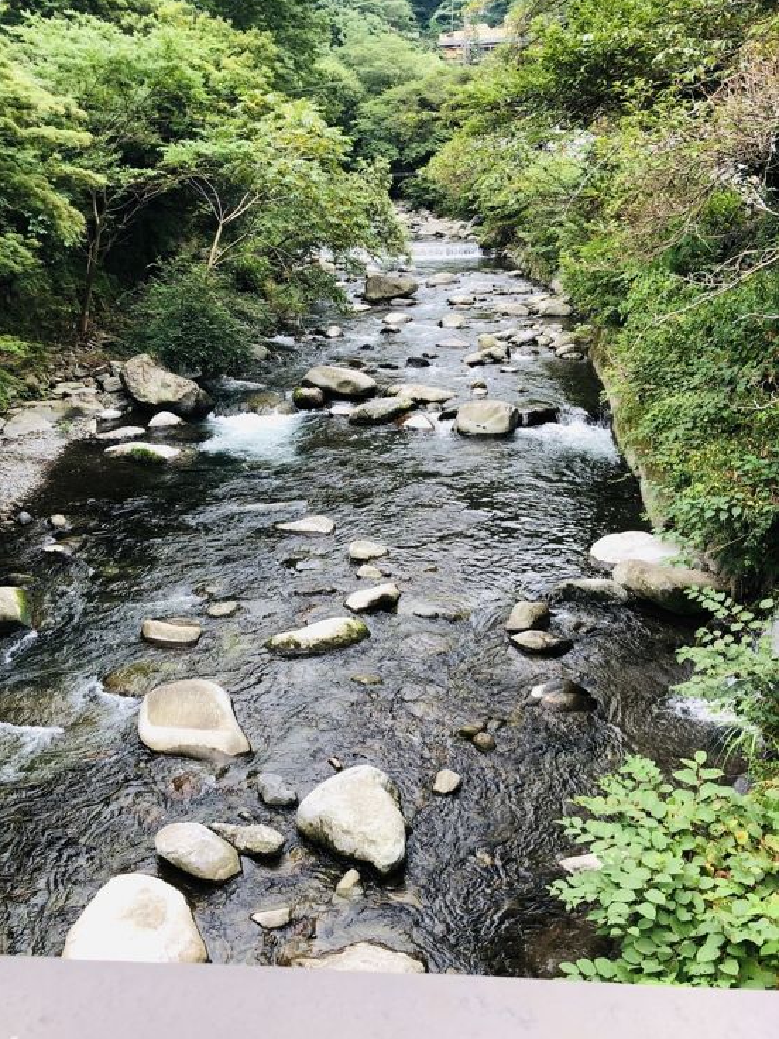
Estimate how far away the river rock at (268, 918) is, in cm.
372.1
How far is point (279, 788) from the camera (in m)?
4.53
